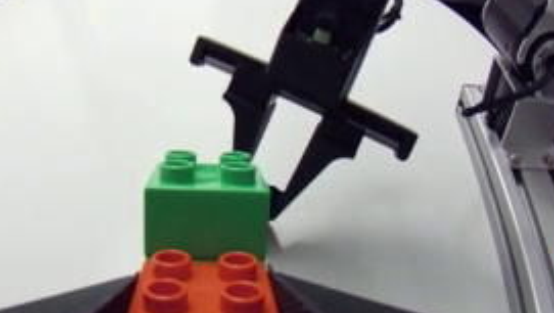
Not the pixel distance, the real one: how far is the red brick at <203, 289> from the spot at <307, 201>?
about 29.8 centimeters

depth from camera for the red brick at <203, 289>
about 9.9 centimeters

I'd like the distance from the camera to the spot at <250, 150>.
about 31.7 centimeters

Give the depth of the spot at <307, 201> relative to the camera.
about 39.4 centimeters

Camera distance of the spot at <552, 209>?
about 33.2 centimeters

Looking at this photo, what's the depth of the spot at <268, 291>?
about 10.0 centimeters

What distance separates the spot at <238, 250> from the spot at <552, 209>?
about 32.2 centimeters

Give me the depth of the spot at <238, 250>.
about 11.8 centimeters

